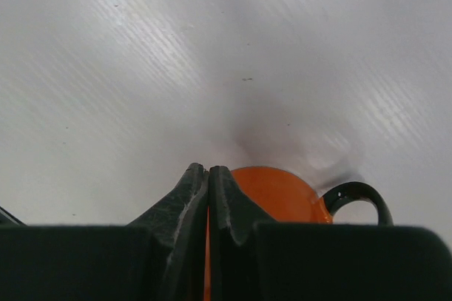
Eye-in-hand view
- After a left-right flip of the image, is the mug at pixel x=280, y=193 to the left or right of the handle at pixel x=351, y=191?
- Right
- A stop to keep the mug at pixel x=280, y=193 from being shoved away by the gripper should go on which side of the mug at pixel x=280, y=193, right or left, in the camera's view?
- Right
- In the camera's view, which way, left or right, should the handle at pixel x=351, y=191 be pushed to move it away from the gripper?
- Right
